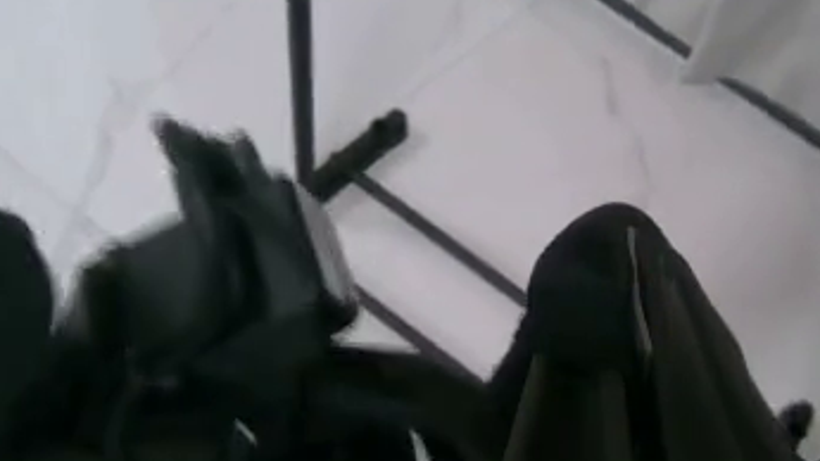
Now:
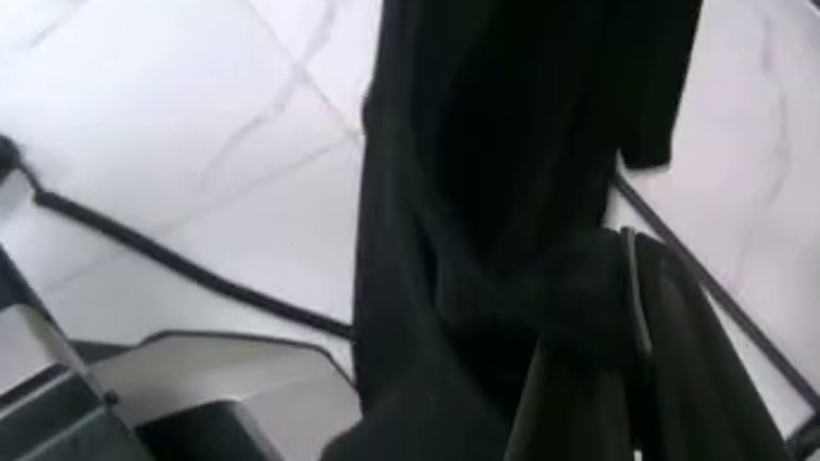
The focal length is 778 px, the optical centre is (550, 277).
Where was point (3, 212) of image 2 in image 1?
out of view
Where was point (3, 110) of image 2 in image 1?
out of view
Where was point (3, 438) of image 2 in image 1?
out of view
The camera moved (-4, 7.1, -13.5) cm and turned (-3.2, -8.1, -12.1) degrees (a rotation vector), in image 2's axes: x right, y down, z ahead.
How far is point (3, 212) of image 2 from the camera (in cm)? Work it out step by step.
Same point in image 1: out of view, so can't triangulate
Depth ≈ 98.4 cm
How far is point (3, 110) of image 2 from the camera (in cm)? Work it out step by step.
Same point in image 1: out of view, so can't triangulate
Depth ≈ 103.9 cm
